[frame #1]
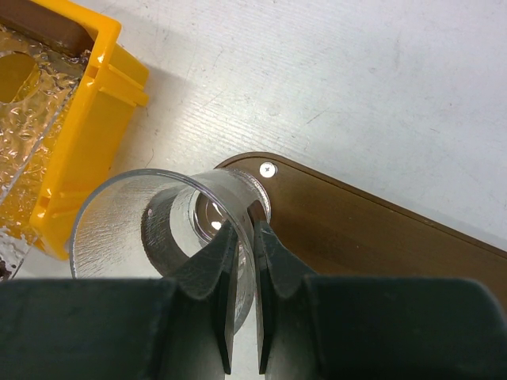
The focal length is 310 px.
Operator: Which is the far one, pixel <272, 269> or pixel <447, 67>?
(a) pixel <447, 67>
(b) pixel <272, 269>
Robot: a
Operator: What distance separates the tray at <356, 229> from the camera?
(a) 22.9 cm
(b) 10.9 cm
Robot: a
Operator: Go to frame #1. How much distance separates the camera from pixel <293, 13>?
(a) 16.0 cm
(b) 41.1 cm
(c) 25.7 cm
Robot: c
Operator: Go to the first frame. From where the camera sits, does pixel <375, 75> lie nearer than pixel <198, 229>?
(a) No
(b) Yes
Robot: a
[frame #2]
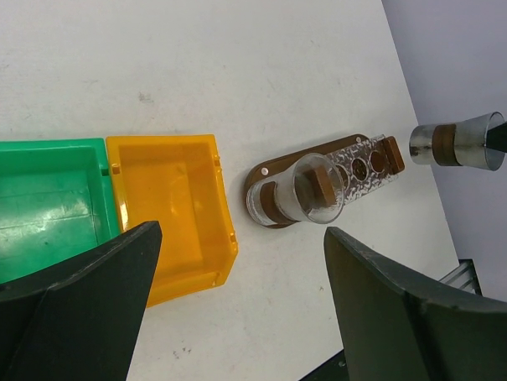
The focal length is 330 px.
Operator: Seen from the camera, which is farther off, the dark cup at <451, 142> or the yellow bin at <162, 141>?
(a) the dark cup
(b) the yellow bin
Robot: a
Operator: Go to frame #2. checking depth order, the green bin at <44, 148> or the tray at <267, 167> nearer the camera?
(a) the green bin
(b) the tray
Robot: a
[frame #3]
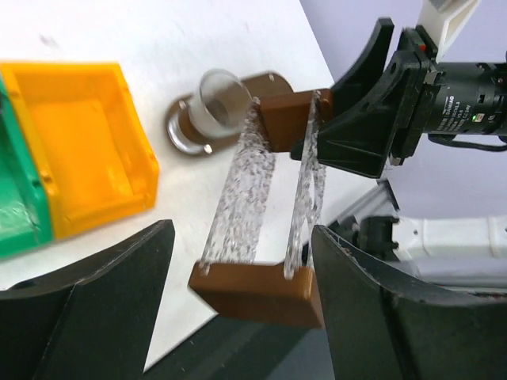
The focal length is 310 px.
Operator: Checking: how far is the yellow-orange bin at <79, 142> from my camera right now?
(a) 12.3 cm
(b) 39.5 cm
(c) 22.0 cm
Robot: b
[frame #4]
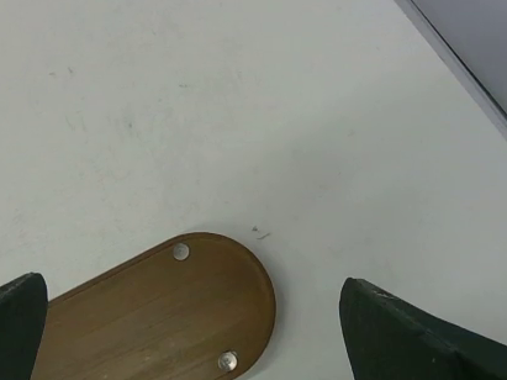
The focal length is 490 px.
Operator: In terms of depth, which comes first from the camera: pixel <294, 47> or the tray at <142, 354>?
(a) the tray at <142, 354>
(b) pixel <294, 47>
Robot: a
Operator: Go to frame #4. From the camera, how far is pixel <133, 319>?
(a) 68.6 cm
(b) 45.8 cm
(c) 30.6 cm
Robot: c
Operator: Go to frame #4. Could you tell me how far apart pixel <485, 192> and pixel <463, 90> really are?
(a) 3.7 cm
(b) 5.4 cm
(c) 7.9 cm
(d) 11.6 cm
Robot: c
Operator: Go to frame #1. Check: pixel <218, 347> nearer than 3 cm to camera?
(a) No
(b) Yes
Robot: a
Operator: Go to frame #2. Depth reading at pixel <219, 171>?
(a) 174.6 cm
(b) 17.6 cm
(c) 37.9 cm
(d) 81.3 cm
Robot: c
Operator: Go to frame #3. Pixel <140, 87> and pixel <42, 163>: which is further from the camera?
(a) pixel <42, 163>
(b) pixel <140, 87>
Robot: b
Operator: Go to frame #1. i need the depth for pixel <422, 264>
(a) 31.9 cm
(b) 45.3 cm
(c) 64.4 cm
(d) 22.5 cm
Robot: d
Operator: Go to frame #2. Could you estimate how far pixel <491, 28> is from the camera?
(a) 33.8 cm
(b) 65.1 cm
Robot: b
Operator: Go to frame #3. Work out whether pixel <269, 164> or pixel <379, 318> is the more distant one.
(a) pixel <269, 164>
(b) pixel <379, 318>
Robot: a
